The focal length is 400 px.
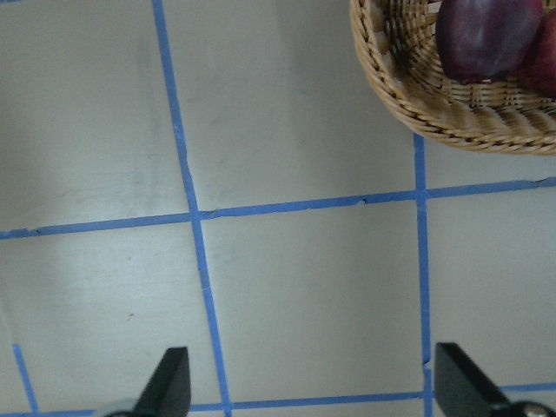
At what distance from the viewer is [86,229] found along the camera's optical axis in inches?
17.31

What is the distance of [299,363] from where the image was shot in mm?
464

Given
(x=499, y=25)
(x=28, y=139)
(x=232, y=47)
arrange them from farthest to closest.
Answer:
(x=28, y=139) > (x=232, y=47) > (x=499, y=25)

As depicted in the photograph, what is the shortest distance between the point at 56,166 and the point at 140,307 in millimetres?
179

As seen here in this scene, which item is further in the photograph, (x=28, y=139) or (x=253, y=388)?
(x=253, y=388)

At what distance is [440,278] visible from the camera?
0.430m

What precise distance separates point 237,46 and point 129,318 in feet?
1.048

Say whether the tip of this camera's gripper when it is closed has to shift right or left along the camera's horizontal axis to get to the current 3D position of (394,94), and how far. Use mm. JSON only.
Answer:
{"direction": "right", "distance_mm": 80}

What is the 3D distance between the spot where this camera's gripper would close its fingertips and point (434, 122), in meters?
0.231

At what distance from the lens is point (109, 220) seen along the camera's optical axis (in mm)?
435

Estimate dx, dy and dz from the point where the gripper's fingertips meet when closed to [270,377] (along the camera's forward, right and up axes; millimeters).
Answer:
(311, -22, -139)

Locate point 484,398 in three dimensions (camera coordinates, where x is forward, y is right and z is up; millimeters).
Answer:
(110, 56, -52)

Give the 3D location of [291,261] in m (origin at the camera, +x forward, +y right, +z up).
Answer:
(0.435, 0.013, -0.057)

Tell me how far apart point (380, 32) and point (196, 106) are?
184 millimetres

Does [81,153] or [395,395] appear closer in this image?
[81,153]

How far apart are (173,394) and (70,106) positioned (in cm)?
37.2

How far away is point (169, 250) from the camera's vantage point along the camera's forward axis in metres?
0.440

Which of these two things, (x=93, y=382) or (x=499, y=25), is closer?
(x=499, y=25)

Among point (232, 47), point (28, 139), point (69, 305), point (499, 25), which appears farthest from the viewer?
point (69, 305)

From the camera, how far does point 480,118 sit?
353 mm

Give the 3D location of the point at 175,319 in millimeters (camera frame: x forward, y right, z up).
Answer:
(460, -119, -126)

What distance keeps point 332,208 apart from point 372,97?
0.115m

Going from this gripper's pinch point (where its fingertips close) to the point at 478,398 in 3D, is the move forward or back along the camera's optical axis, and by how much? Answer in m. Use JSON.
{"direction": "back", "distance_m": 0.048}

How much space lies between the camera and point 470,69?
31.6 cm

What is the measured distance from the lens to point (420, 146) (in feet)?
1.304

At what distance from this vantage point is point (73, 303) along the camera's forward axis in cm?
46.3

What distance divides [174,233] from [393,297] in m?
0.247
